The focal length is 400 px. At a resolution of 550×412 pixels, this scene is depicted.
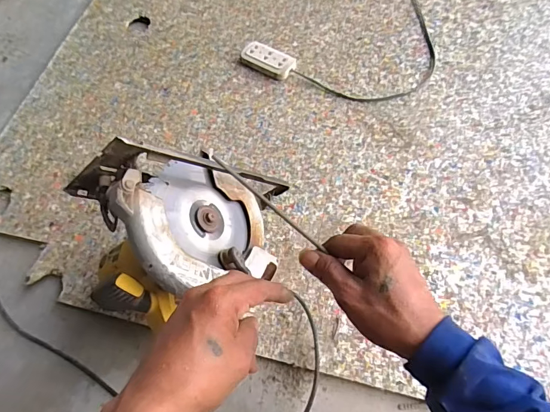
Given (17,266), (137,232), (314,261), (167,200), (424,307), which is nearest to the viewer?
(424,307)

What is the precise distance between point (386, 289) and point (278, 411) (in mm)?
360

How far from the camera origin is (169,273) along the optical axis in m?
0.432

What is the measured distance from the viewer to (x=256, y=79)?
2.776 feet

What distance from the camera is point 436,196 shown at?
2.320ft

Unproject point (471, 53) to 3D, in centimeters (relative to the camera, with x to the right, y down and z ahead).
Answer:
(40.5, -31.6, 84.7)

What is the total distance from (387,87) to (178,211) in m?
0.535

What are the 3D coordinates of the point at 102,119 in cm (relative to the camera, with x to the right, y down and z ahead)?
(-35.5, -17.8, 81.1)

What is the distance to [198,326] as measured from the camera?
27.9cm

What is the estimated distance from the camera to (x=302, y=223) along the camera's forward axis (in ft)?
2.280

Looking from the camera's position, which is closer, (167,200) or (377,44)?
(167,200)

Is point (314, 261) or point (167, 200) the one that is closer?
point (314, 261)

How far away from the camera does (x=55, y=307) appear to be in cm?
64.7

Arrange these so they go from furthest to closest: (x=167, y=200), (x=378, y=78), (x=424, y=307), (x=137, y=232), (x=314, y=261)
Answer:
1. (x=378, y=78)
2. (x=167, y=200)
3. (x=137, y=232)
4. (x=314, y=261)
5. (x=424, y=307)

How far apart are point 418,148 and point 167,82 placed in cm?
52.8

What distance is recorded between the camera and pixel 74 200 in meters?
0.723

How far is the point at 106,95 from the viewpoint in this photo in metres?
0.841

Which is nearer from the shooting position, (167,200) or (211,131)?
(167,200)

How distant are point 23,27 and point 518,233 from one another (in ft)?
3.750

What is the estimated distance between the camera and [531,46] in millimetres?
843

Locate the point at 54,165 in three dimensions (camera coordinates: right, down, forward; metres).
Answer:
(-0.430, -0.080, 0.764)

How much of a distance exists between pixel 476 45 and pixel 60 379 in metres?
0.996

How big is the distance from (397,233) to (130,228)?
0.436 m
